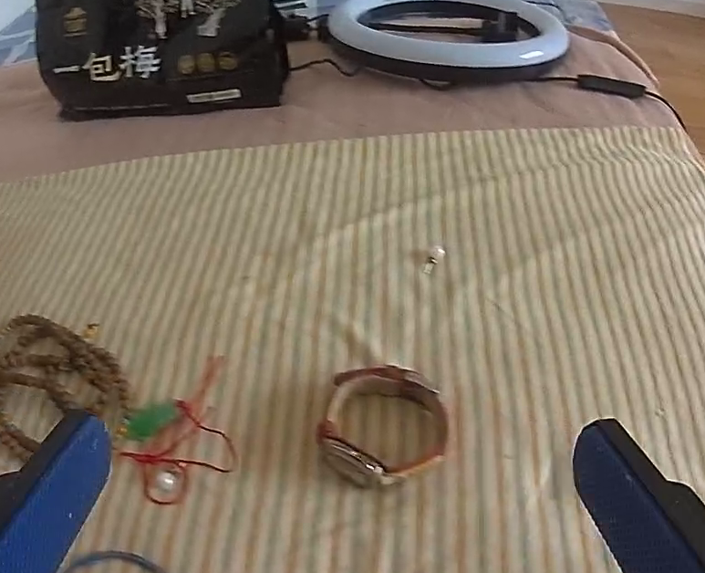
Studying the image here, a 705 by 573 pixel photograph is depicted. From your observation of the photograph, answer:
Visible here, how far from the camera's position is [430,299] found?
31.4cm

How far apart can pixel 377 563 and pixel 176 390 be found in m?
0.136

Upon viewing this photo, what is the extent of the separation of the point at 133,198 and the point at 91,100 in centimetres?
16.0

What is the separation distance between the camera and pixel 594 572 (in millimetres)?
207

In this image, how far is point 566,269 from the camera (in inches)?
12.69

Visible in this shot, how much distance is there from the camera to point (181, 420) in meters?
0.271

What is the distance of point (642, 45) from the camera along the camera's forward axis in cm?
131.1

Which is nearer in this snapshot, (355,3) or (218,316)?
(218,316)

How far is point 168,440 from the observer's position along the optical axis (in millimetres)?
263

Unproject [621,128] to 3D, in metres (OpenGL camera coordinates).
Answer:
(0.224, 0.128, -0.414)

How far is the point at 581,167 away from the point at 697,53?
1.354m

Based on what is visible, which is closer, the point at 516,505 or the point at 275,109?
the point at 516,505

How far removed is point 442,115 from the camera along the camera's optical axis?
17.72 inches

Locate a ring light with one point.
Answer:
(447, 34)

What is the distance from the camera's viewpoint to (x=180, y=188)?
1.299 feet

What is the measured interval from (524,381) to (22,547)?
0.250 metres

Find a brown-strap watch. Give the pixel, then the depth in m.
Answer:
(383,431), 0.265 m

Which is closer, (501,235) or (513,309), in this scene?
(513,309)

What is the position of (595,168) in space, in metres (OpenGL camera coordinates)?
(0.179, 0.084, -0.379)
